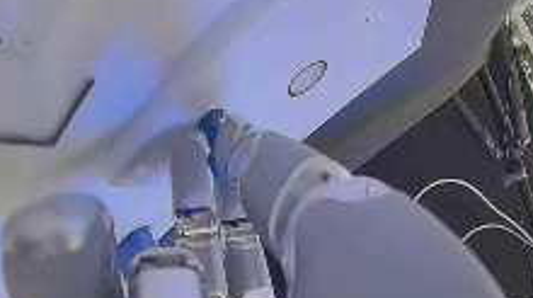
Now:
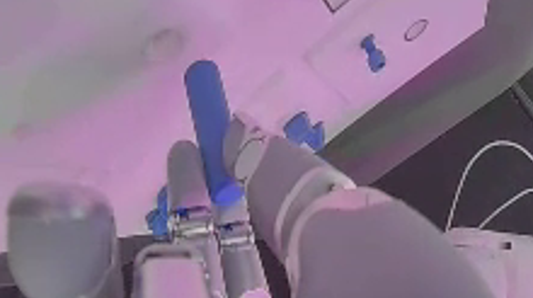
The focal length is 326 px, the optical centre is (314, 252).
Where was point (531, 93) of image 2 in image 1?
[473, 103]
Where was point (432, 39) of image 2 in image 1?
[343, 80]
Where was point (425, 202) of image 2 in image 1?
hidden
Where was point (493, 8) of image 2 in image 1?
[435, 22]
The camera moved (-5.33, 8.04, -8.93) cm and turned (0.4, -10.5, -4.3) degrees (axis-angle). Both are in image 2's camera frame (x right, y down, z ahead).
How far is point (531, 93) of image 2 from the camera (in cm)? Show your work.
Same point in image 1: (473, 103)
Lens distortion: too large to triangulate
Depth ≈ 63.7 cm
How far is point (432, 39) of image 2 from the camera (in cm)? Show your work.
Same point in image 1: (343, 80)
Lens distortion: too large to triangulate
Depth ≈ 27.1 cm
